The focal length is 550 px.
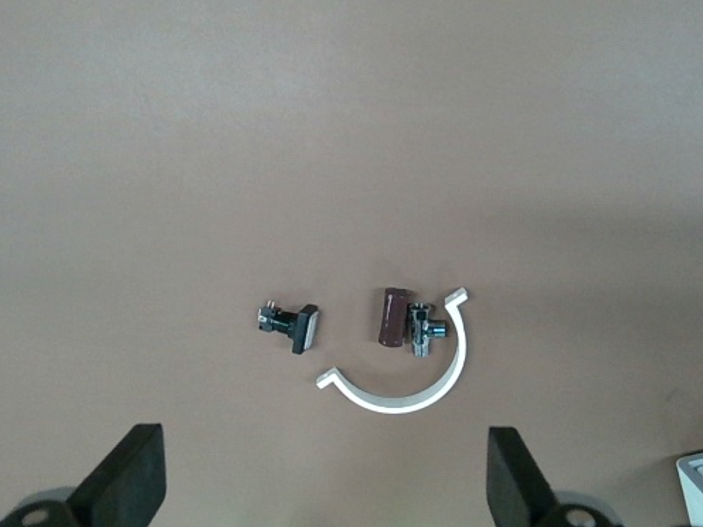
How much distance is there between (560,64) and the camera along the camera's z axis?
0.550m

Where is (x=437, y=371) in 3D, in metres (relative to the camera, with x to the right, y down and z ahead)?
(0.099, 0.125, 0.638)

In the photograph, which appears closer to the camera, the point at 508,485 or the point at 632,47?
the point at 508,485

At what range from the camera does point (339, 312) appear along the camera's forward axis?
62.9 cm

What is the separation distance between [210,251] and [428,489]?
389 mm

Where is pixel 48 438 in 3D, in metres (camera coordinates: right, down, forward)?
(-0.380, 0.220, 0.697)

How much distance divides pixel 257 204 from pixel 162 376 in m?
0.242

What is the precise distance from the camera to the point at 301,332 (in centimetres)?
60.9

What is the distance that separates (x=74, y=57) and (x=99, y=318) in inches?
11.58

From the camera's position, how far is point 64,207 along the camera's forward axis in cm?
62.5

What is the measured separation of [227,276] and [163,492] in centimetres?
48.4

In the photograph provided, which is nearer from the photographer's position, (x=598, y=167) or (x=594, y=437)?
(x=598, y=167)

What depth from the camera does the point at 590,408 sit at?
0.634 meters

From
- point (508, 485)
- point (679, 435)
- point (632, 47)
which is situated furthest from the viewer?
point (679, 435)

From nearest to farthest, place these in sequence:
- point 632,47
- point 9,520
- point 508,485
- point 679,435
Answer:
1. point 9,520
2. point 508,485
3. point 632,47
4. point 679,435

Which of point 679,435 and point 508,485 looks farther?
point 679,435

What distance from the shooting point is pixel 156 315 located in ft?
2.124

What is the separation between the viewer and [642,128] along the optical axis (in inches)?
21.97

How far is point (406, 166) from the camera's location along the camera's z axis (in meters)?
0.586

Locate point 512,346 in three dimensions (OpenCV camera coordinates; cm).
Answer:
(18.3, 9.4, 62.3)

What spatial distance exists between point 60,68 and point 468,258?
0.489 meters

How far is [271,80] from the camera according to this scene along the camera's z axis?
1.887 feet

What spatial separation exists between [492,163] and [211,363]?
1.295 feet
